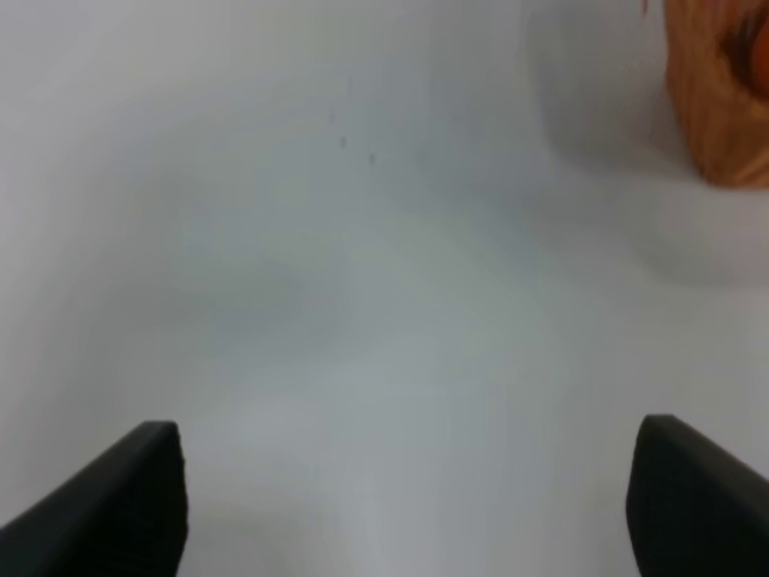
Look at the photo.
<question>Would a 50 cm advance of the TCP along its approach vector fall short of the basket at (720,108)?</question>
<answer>No.</answer>
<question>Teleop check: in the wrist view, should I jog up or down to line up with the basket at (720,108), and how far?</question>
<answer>Up 0.8 cm.</answer>
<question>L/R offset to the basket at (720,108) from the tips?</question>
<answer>Right 18.5 cm.</answer>
